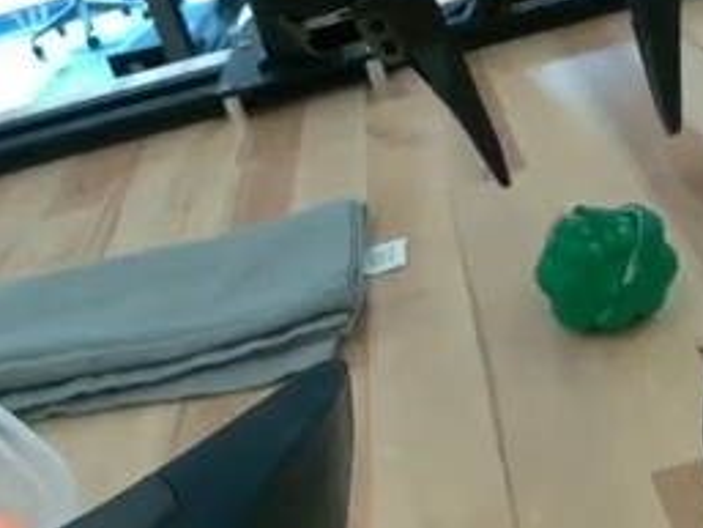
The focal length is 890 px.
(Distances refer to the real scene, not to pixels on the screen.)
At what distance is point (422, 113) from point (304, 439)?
50.8 cm

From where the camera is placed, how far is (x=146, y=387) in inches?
15.21

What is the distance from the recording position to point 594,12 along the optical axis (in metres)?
0.641

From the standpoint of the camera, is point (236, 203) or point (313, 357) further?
point (236, 203)

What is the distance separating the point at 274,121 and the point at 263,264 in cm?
23.1

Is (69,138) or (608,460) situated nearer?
(608,460)

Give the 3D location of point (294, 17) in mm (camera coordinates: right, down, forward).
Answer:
(-19, -85, 306)

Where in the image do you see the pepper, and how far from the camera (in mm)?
[611,266], 311 mm

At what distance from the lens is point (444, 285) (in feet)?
1.288

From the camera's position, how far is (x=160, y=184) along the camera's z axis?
598 mm

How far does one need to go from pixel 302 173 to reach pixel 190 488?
47.7 cm

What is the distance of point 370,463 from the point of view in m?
0.310

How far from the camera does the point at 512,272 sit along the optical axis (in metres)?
0.385

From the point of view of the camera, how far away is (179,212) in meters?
0.547

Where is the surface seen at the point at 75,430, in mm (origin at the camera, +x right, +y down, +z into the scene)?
(-112, 68, 380)

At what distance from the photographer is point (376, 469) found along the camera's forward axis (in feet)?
1.004

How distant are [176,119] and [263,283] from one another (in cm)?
31.3

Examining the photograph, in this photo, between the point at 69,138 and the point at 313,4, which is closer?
the point at 313,4
